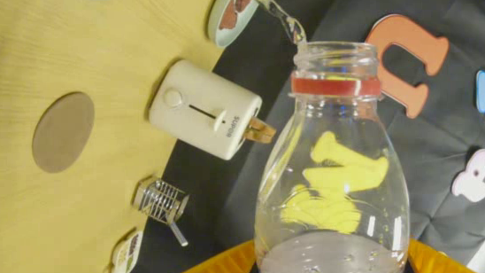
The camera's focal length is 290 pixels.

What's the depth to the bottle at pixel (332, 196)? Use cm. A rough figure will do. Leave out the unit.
8
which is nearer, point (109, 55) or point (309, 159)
point (309, 159)
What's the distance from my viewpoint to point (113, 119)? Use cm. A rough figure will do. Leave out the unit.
38
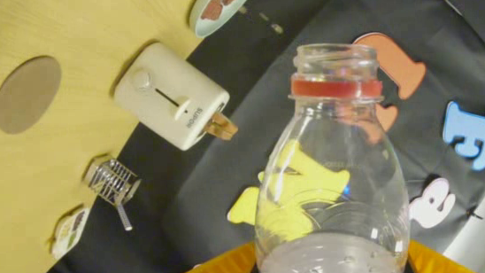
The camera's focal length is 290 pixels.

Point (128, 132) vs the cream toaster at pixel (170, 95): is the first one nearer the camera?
No.
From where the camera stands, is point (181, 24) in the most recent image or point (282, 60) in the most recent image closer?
point (181, 24) in the most recent image
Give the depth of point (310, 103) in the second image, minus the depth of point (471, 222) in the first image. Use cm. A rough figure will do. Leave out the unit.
-85
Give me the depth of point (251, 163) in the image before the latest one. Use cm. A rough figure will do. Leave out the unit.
84
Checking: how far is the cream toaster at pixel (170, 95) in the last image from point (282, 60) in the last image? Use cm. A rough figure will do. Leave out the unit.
47
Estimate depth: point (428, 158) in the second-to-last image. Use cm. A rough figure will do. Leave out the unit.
88
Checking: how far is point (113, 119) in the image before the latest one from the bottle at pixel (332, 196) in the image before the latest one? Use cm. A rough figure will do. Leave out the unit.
36
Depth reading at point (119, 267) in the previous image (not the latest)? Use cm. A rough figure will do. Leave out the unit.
58
